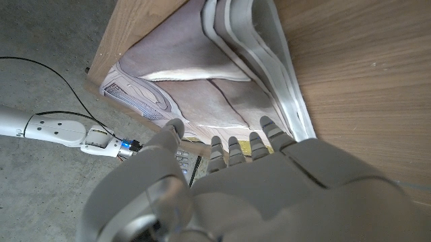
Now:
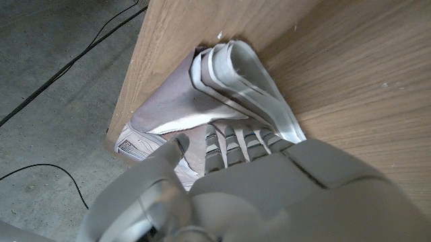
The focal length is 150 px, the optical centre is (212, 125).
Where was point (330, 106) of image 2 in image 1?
[324, 76]
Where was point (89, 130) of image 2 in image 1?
[63, 67]
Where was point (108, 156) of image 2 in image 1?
[91, 98]
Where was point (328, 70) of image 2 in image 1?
[332, 43]
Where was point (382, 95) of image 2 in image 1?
[368, 72]
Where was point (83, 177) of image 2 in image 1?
[66, 117]
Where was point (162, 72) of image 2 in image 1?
[161, 15]
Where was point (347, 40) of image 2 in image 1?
[358, 17]
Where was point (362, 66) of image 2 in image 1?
[362, 45]
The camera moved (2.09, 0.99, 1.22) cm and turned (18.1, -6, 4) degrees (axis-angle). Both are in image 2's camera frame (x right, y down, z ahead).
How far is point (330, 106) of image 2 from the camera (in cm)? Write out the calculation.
Same point in image 1: (324, 76)
Lens distortion: small, but non-square pixels can throw off triangulation
Depth ≈ 14.4 cm
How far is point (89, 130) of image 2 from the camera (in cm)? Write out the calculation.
Same point in image 1: (63, 67)
Lens distortion: small, but non-square pixels can throw off triangulation
Depth ≈ 73.1 cm
